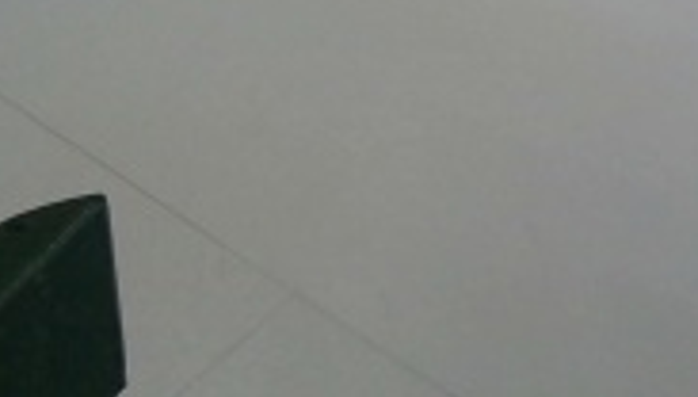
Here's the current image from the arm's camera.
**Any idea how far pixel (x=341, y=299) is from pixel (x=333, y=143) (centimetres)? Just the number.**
6.5

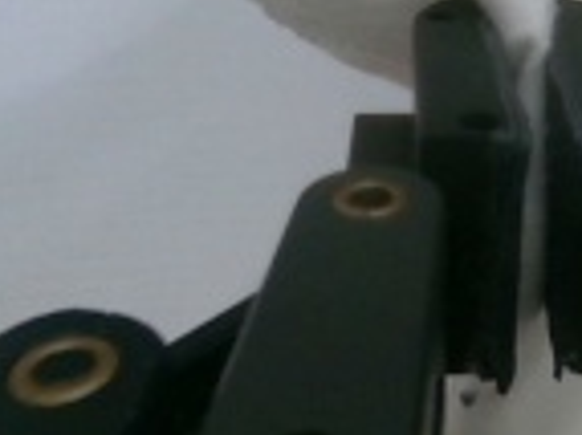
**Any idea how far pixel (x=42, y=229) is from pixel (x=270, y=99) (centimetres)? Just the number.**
7.0

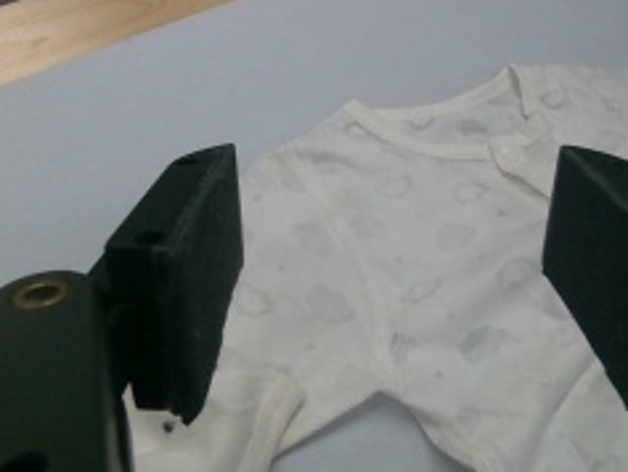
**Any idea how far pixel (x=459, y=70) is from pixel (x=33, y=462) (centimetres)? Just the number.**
33.9

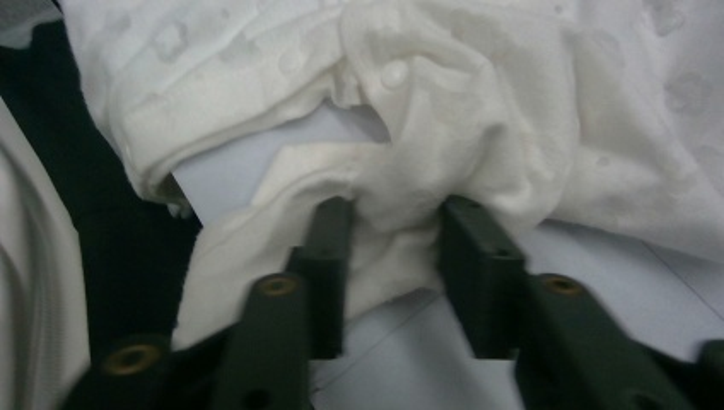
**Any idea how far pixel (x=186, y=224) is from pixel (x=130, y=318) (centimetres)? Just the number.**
5.4

